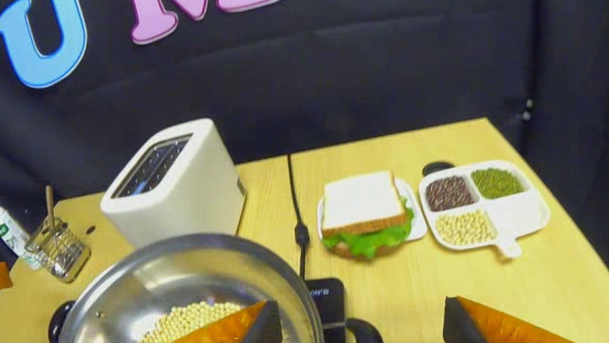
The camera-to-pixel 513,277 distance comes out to 283 mm.
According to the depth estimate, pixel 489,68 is 672 mm from the camera.
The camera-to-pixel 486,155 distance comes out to 484 mm.
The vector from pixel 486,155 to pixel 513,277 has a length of 270 mm.
